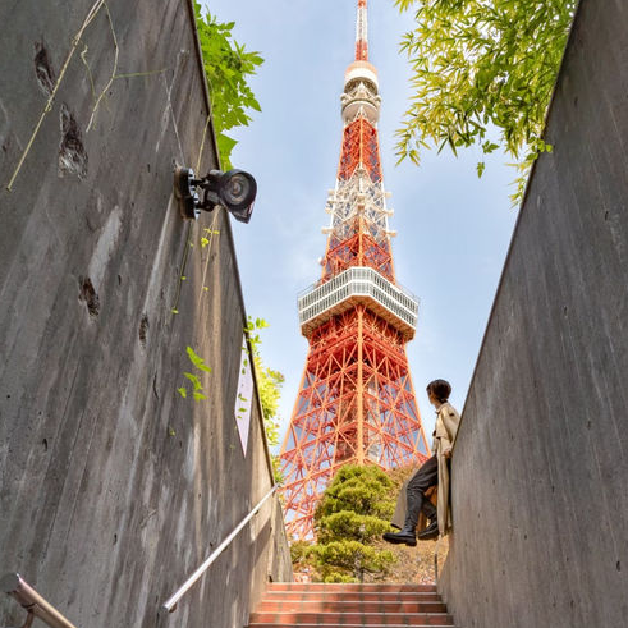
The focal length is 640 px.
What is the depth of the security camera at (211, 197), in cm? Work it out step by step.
Opposite edges: (176, 191), (257, 193)
Real span ≈ 27.5 cm
Apparent span = √((257 - 176)² + (193 - 191)²) = 81 px
Distance from the camera = focal length · real span / apparent span = 640 · 27.5 / 81 = 217.3 cm
